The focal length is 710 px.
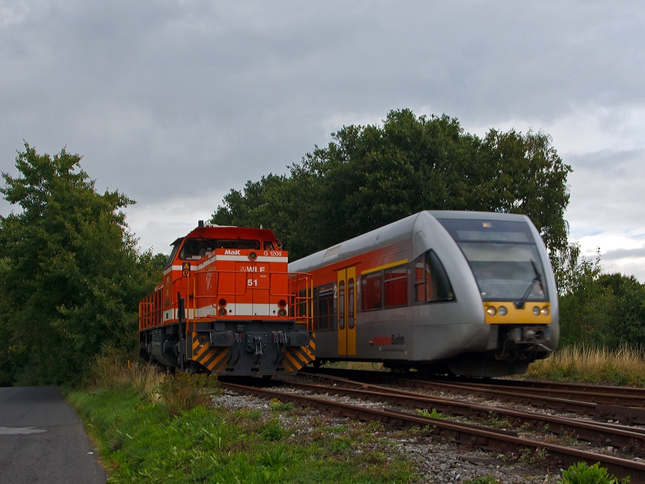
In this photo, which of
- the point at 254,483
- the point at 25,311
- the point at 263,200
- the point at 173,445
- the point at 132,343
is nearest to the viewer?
the point at 254,483

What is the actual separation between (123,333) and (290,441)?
16.5m

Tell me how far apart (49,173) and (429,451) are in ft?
82.4

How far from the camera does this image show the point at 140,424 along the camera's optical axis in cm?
1009

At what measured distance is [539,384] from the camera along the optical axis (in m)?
13.9

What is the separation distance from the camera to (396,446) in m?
7.20

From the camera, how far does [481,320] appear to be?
42.5 feet

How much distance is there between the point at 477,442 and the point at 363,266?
10.2 metres

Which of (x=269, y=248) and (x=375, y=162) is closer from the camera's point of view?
(x=269, y=248)

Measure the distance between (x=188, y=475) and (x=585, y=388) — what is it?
27.4 ft

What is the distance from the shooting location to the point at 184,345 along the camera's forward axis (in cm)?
1506

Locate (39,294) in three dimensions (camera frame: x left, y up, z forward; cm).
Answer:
(1055, -196, 2618)

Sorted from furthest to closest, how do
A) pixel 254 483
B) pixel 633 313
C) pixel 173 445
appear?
pixel 633 313 → pixel 173 445 → pixel 254 483

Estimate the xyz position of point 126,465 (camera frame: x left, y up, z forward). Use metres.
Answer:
(2.25, -2.57, 8.07)

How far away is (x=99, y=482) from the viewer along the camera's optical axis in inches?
302

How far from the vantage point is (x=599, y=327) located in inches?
810

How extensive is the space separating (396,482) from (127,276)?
63.1ft

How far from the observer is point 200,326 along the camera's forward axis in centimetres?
1501

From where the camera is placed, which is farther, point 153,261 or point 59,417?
point 153,261

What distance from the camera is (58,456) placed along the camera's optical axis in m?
9.31

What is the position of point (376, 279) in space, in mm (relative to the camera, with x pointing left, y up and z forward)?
(-1259, -878, 16424)

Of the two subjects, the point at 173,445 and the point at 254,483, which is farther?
the point at 173,445

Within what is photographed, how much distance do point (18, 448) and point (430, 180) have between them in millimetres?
27629
